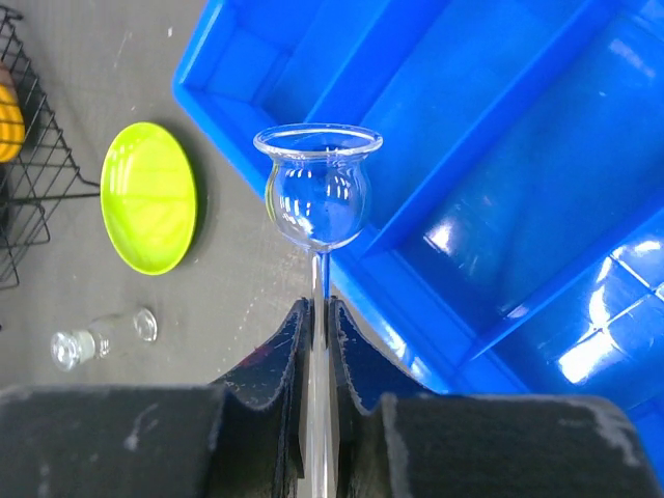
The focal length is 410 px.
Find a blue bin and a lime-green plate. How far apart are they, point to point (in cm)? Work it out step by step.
Blue bin: pixel (505, 264), depth: about 25.3 cm
Lime-green plate: pixel (148, 189), depth: about 41.9 cm
Difference across the image: about 30.7 cm
Depth difference = 41.9 - 25.3 = 16.6 cm
Total distance = sqrt(difference across the image^2 + depth difference^2) = sqrt(30.7^2 + 16.6^2) = 34.9 cm
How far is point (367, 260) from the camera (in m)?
0.245
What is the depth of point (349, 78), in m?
0.242
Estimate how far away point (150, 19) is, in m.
0.395
